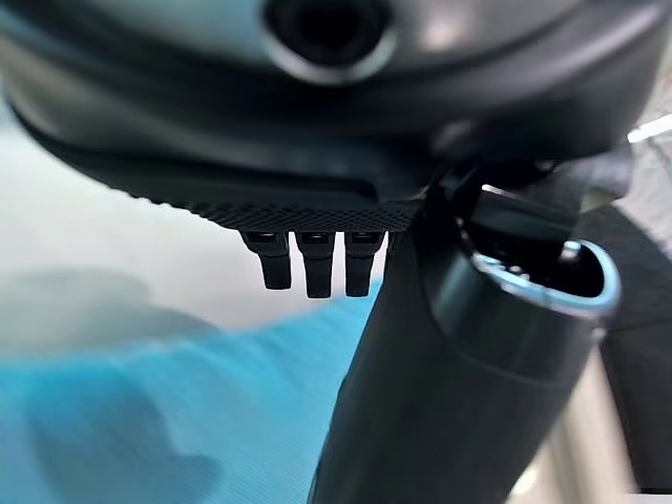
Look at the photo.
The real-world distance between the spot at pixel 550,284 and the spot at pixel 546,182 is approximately 21 mm.
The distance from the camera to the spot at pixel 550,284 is 66 mm.
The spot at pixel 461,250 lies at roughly 62 mm from the camera.
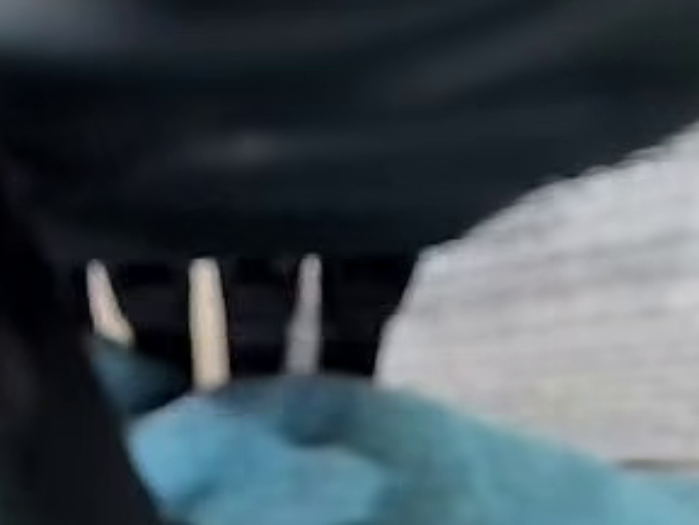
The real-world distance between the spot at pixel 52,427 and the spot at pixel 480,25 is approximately 47 mm.
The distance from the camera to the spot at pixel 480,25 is 56 mm.
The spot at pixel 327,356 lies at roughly 134 mm from the camera.
